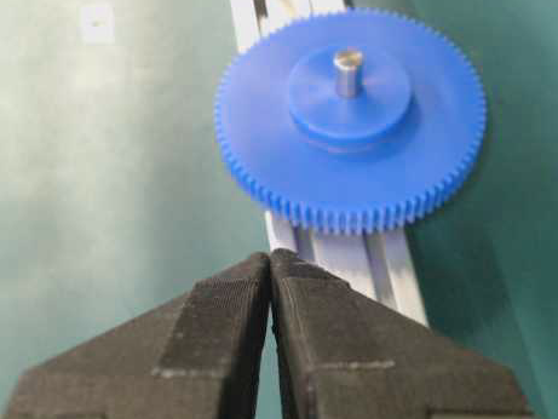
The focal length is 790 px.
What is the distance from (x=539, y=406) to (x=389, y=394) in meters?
0.271

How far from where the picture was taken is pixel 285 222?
1.202 ft

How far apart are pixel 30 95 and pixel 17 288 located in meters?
0.123

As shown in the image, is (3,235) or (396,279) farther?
(3,235)

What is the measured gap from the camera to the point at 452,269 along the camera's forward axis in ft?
1.191

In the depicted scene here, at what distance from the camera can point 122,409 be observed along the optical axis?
0.077m

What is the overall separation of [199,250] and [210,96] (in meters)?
0.097

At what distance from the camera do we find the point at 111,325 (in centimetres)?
36.1

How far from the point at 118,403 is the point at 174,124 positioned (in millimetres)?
354

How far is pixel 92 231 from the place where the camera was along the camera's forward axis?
0.389m

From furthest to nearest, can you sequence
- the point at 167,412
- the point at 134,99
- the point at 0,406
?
the point at 134,99
the point at 0,406
the point at 167,412

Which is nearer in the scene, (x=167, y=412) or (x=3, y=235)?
(x=167, y=412)

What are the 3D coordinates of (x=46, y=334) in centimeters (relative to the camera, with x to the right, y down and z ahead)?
(-10.7, 5.8, 36.1)

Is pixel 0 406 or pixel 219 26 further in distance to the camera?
pixel 219 26

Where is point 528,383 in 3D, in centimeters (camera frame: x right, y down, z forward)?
(10.6, 7.4, 33.0)

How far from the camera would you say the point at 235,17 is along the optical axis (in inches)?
16.98

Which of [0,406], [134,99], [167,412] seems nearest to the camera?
[167,412]

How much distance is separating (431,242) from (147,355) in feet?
0.970

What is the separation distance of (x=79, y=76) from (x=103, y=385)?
1.281ft

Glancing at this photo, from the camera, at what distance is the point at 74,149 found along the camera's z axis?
419mm

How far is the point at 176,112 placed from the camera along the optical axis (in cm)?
42.8

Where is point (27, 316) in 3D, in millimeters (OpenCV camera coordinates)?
(-118, 50, 367)

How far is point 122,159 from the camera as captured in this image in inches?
16.25
